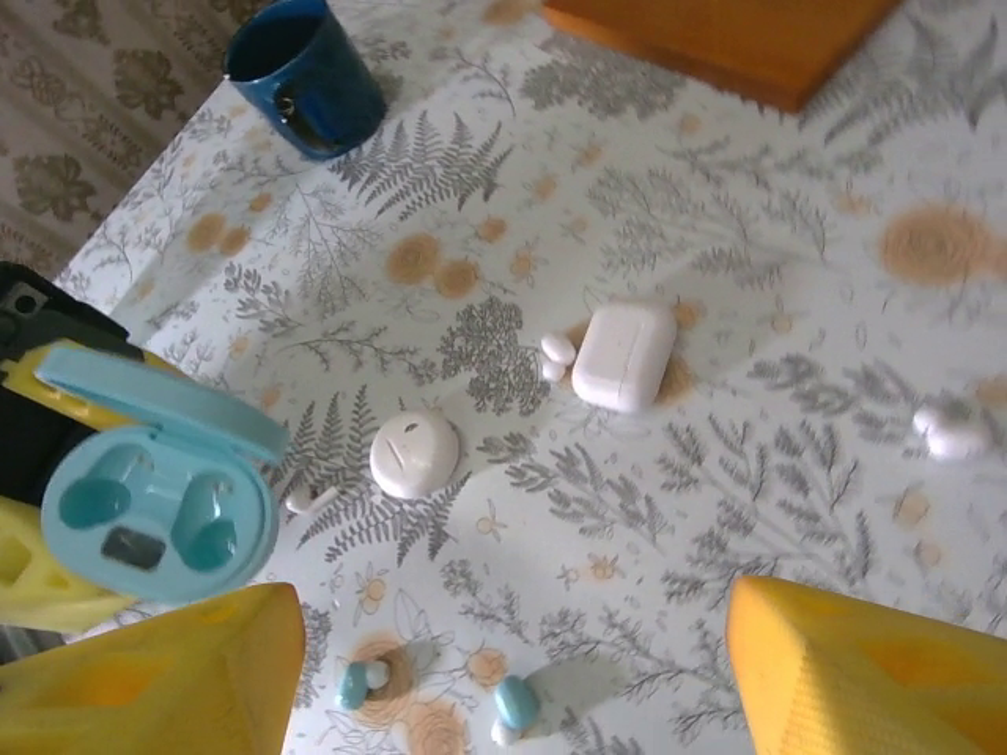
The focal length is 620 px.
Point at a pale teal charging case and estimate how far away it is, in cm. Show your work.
Pixel: (159, 510)
Endpoints: (62, 461), (278, 515)
Size in the image = √((278 - 62)² + (515 - 461)²) = 223 px
Actual size ≈ 5.8 cm
Distance = focal length × actual size / size in the image = 620 × 5.8 / 223 = 16.1 cm
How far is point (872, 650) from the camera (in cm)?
7.0
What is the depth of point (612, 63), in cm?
42.1
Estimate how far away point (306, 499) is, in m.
0.350
